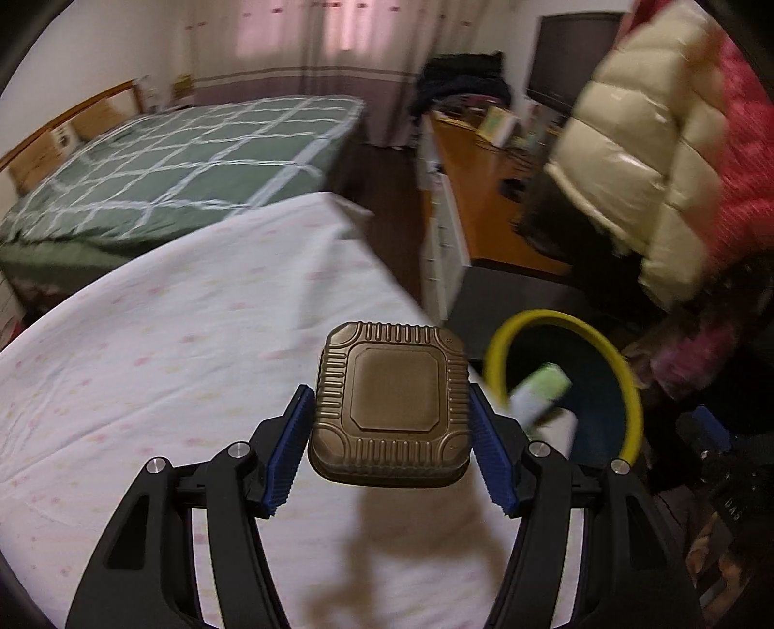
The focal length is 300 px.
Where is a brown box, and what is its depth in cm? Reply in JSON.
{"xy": [391, 424], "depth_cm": 8.9}
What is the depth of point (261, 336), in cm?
21.4
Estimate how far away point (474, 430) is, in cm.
9.3
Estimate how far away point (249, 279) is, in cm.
24.0
